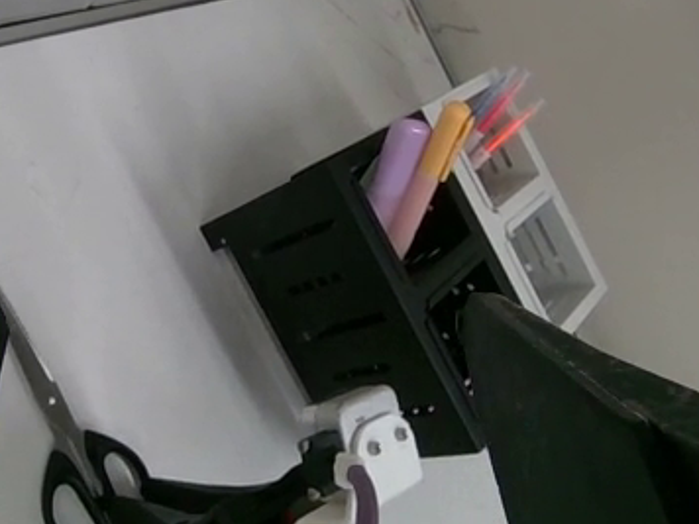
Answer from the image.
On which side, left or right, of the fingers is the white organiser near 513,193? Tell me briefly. Right, no doubt.
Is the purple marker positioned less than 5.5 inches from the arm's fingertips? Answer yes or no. No.
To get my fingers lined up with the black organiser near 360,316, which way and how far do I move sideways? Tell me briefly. 2.5 inches to the right or so.
